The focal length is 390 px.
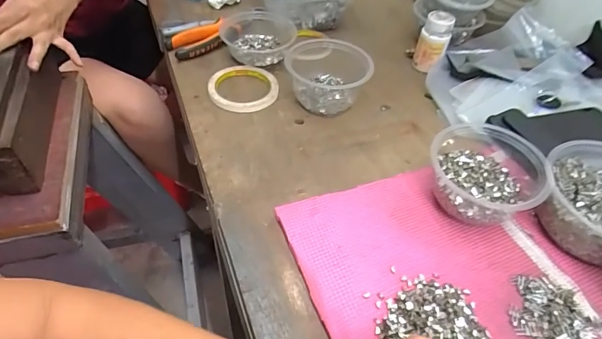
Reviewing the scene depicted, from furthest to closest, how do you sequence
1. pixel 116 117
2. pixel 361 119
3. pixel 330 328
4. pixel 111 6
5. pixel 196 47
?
1. pixel 111 6
2. pixel 116 117
3. pixel 196 47
4. pixel 361 119
5. pixel 330 328

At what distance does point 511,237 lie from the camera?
0.406m

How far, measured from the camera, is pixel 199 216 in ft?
3.995

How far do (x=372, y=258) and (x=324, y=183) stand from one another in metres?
0.116

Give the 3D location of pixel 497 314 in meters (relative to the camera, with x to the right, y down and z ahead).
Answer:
(0.176, 0.130, 0.351)

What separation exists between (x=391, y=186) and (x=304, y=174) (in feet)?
0.334

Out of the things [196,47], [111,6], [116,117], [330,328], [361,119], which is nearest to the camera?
[330,328]

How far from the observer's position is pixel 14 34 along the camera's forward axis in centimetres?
49.0

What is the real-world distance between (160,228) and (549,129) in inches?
33.28

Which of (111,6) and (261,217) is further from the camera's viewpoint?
(111,6)

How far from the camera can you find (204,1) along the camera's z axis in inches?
28.44

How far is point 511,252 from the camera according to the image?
396 mm

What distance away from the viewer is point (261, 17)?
62.5 centimetres

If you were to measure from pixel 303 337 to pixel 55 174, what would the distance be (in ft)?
1.207

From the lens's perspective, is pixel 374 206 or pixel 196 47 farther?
pixel 196 47

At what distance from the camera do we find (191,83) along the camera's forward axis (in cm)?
55.8

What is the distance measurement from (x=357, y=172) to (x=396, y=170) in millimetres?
50

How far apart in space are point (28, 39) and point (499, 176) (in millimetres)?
597

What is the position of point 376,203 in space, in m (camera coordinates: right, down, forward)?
(0.083, 0.037, 0.427)

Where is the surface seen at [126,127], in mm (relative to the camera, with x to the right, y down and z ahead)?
(-323, -77, 724)

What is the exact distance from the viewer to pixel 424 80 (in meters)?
0.600

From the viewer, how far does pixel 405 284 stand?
14.37 inches
